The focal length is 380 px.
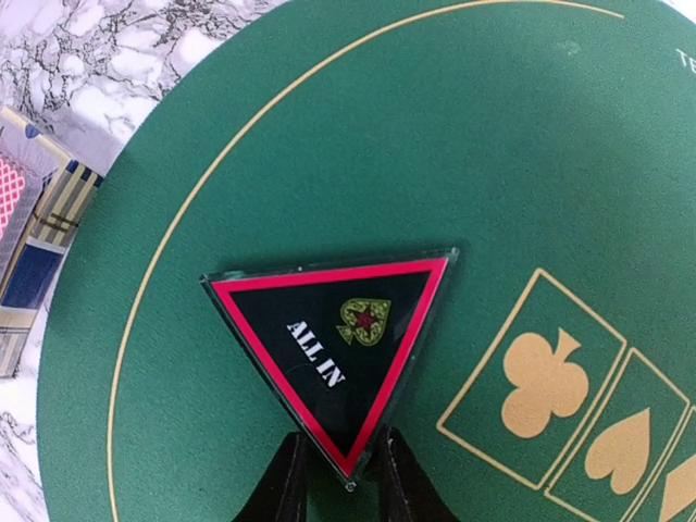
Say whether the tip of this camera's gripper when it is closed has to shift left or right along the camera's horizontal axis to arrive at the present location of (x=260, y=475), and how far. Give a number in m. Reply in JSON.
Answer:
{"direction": "left", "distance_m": 0.024}

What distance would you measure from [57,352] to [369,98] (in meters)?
0.138

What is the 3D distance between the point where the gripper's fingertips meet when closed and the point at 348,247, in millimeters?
56

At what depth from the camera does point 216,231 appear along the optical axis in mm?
107

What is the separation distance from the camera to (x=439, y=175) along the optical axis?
0.107 metres

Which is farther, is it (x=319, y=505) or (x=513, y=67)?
(x=513, y=67)

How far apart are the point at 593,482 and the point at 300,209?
0.426 ft

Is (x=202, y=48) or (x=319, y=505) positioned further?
(x=202, y=48)

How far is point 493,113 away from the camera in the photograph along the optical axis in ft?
0.361

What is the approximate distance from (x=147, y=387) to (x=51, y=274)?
5.7 centimetres

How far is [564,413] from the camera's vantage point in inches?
3.65

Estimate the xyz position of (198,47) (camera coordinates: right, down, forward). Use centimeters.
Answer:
(-5.5, -8.2, 12.3)

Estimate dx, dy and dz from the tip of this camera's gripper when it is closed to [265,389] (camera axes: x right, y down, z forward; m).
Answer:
(-0.021, -0.015, 0.005)

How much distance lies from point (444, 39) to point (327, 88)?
48mm

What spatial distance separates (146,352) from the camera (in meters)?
0.102

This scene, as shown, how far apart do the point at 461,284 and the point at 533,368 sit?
0.110 feet

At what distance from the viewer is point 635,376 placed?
9.3 centimetres

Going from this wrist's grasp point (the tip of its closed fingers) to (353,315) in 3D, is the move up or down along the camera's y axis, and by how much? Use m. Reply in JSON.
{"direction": "up", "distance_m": 0.037}

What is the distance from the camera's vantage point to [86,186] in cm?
10.7

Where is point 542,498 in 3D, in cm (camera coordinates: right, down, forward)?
(6.3, 7.5, 8.8)

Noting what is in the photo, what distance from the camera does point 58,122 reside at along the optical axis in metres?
0.122

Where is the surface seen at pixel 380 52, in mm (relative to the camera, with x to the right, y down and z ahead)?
(14, -71, 116)

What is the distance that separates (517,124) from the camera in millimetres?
109

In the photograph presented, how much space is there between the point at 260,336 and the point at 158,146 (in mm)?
75
